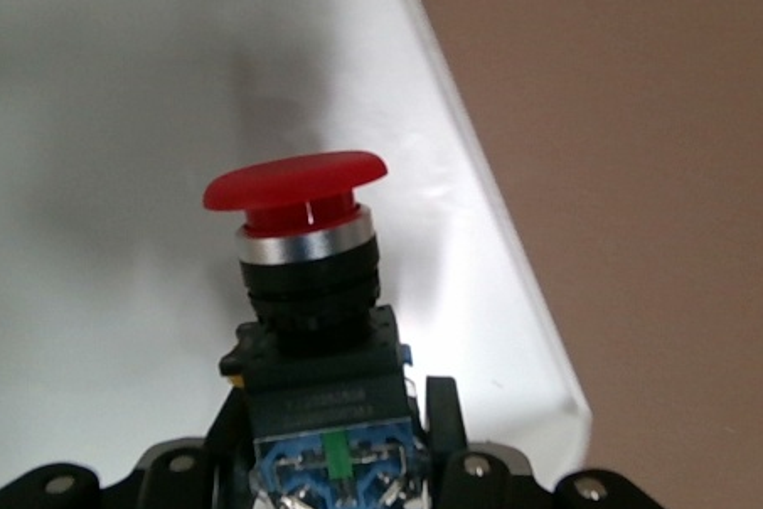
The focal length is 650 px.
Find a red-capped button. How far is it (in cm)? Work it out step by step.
Pixel: (300, 192)
Opposite edges: (221, 210), (376, 179)
Apparent size = sqrt((376 - 221)**2 + (210 - 179)**2) = 158 px
Actual size ~ 3.3 cm
Depth = focal length * actual size / apparent size = 650 * 3.3 / 158 = 13.6 cm
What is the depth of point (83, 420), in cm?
19.9
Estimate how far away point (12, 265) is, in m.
0.192
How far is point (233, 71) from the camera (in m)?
0.195
